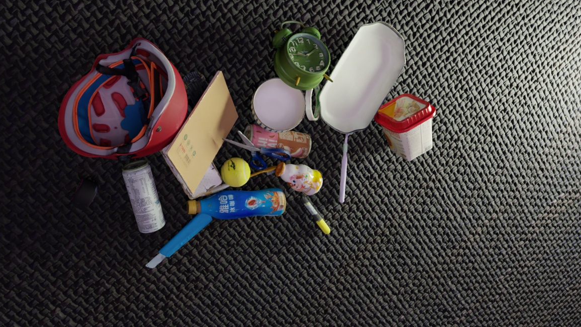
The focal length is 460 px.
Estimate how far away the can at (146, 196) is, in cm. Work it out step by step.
Edge pixels: (133, 161), (154, 232)
Actual size ≈ 15.4 cm
Size in the image = √((154 − 133)² + (232 − 161)²) = 74 px
Depth = focal length × actual size / size in the image = 460 × 15.4 / 74 = 95.7 cm
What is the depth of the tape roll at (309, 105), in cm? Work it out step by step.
Edge pixels: (315, 87), (315, 121)
Actual size ≈ 7.6 cm
Size in the image = 121 − 87 = 34 px
Depth = focal length × actual size / size in the image = 460 × 7.6 / 34 = 102.8 cm
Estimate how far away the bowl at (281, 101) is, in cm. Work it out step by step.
Edge pixels: (277, 77), (277, 132)
Actual size ≈ 11.7 cm
Size in the image = 132 − 77 = 55 px
Depth = focal length × actual size / size in the image = 460 × 11.7 / 55 = 97.9 cm
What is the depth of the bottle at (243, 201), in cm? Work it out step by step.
Edge pixels: (187, 206), (286, 202)
Actual size ≈ 22.1 cm
Size in the image = √((286 − 187)² + (206 − 202)²) = 99 px
Depth = focal length × actual size / size in the image = 460 × 22.1 / 99 = 102.7 cm
